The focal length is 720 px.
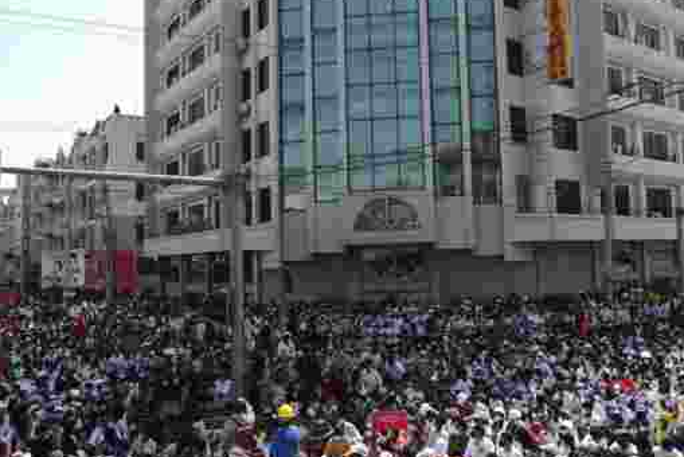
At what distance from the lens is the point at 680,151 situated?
121 ft

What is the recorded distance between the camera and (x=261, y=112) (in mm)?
31964

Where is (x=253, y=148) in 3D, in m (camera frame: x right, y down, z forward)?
(-3.88, -3.56, 31.91)

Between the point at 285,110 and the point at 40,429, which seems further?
the point at 285,110

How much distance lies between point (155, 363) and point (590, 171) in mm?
21482

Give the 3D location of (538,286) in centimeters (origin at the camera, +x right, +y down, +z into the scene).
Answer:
(848, 251, 3048)

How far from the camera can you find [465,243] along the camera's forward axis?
27351 mm

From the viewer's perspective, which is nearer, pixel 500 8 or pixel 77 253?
pixel 77 253

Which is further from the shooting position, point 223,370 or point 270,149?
point 270,149

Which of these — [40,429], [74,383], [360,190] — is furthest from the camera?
[360,190]

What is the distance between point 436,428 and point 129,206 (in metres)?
43.7

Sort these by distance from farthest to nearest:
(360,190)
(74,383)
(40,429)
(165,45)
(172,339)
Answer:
(165,45) > (360,190) > (172,339) > (74,383) > (40,429)

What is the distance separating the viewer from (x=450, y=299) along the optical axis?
94.4ft

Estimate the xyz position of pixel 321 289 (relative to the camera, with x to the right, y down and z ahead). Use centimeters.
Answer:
(-80, 253, 3002)

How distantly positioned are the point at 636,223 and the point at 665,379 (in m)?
20.4

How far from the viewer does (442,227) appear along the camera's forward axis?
27393 mm

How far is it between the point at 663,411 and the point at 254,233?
71.5ft

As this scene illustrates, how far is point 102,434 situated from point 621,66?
2940 centimetres

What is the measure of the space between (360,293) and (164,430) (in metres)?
16.9

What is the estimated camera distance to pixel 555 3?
28018 millimetres

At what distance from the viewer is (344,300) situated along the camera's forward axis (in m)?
29.3

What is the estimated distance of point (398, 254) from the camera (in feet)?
95.4

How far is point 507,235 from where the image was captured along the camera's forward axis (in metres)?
28.0
